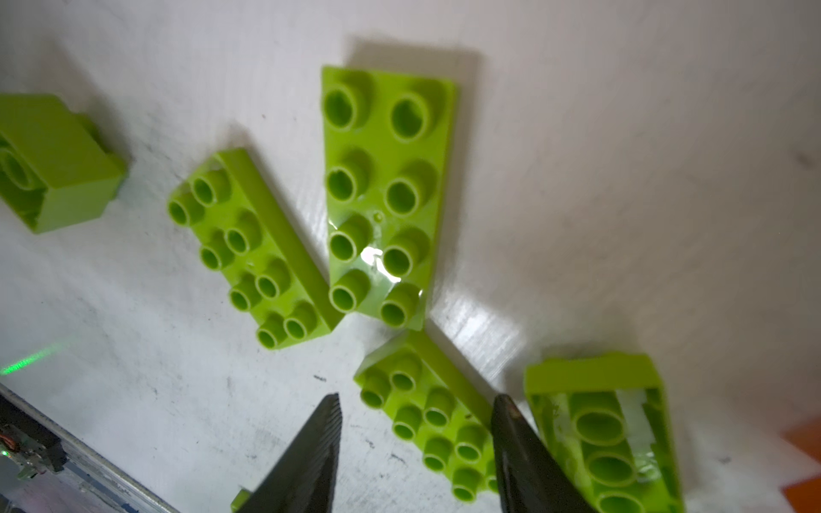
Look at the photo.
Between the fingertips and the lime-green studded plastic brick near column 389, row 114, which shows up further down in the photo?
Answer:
The fingertips.
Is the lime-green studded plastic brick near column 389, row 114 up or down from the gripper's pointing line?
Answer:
Up.
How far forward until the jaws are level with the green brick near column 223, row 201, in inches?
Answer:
0.8 inches.
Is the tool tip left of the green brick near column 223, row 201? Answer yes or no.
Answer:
No.
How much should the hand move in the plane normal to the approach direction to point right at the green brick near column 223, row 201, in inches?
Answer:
Left: 2.3 inches and up: 2.4 inches.
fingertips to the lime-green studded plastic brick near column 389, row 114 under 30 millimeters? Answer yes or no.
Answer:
No.
